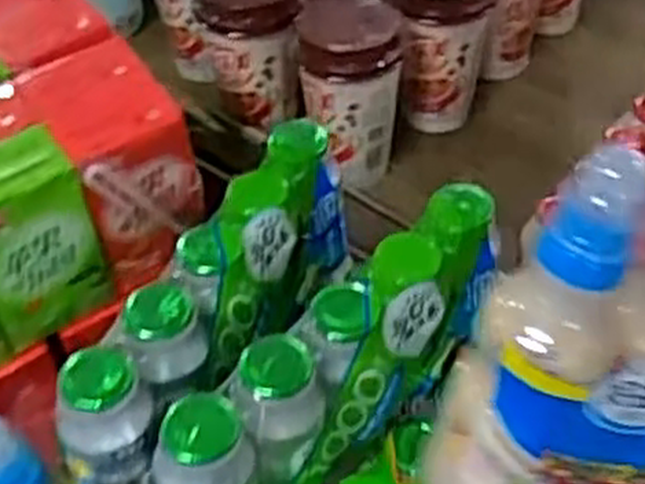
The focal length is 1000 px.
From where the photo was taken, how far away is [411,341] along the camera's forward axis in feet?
1.594

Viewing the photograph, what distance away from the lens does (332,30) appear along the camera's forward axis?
0.680 metres

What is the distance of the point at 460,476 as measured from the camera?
38.4cm

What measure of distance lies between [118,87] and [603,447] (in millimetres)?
313

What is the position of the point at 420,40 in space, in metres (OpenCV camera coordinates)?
(0.075, -0.153, 0.753)

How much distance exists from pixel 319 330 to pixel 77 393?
0.108 m

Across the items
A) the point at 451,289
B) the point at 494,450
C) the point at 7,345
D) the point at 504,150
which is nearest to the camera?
the point at 494,450

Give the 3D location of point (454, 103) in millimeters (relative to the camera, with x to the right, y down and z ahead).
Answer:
(108, -112, 802)

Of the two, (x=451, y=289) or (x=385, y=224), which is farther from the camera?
(x=385, y=224)

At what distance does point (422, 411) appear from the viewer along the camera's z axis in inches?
21.46

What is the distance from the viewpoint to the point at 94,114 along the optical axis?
53.0 cm

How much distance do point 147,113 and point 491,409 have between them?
25.5cm

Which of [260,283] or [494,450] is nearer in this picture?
[494,450]

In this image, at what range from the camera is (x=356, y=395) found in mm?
473

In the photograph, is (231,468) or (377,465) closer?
(231,468)

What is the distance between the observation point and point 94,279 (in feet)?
1.821

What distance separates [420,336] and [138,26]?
1.760 feet

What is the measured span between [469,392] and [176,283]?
0.540 ft

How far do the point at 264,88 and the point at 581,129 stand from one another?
0.272 meters

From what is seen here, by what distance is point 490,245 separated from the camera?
1.685ft

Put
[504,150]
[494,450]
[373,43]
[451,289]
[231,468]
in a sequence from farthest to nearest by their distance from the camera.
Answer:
[504,150], [373,43], [451,289], [231,468], [494,450]

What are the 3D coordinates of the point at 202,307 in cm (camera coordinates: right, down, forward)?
(-5.7, 3.1, 48.2)

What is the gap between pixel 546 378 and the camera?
350 millimetres
